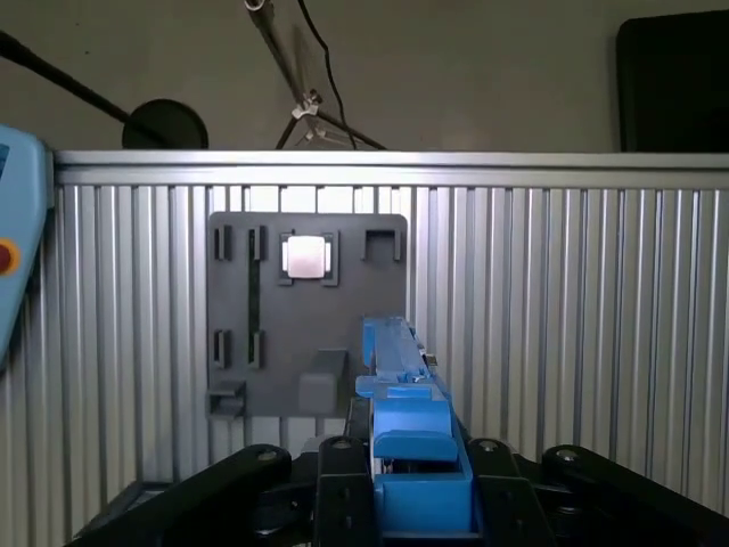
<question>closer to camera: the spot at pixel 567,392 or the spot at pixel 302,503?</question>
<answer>The spot at pixel 302,503</answer>
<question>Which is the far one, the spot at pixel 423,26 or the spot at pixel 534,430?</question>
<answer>The spot at pixel 423,26</answer>
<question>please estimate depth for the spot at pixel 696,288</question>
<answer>478 millimeters</answer>
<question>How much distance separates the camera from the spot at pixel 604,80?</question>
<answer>1299 millimeters</answer>
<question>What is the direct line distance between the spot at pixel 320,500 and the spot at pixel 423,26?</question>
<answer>1460 millimeters</answer>
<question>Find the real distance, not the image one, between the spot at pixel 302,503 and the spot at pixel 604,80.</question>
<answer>1526 millimeters</answer>
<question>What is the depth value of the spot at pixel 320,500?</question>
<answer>92 millimeters</answer>
